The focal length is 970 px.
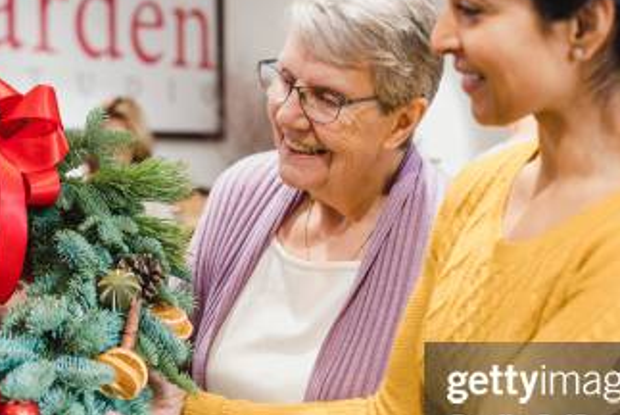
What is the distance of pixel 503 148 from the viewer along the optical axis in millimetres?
1257

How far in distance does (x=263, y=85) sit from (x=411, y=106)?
252mm

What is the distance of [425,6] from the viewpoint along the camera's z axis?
4.70 feet

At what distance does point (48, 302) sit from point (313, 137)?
547 mm

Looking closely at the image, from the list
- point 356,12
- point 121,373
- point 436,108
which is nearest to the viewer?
point 121,373

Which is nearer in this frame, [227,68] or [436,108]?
[227,68]

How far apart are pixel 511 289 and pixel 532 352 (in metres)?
0.08

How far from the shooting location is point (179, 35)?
5.19 metres

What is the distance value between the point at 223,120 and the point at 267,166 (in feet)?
12.8

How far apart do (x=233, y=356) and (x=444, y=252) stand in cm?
42

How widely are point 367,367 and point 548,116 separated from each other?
1.59 ft

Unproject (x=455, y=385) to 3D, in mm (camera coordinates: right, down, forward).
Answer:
(156, 189, 1027)

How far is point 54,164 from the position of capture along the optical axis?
1101 millimetres

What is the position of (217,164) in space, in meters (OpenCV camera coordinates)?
(-0.52, -0.24, 5.54)

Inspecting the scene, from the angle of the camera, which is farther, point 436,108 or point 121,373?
point 436,108

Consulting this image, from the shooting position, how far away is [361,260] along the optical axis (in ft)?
4.70

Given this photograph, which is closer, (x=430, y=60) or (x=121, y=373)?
(x=121, y=373)

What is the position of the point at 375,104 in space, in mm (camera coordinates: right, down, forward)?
(95, -149, 1426)

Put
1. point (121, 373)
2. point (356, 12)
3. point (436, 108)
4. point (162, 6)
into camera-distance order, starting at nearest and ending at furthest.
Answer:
point (121, 373) → point (356, 12) → point (162, 6) → point (436, 108)

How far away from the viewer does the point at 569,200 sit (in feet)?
3.27

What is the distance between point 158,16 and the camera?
506 centimetres

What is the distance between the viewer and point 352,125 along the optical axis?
1423 millimetres

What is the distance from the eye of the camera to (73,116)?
15.3 ft
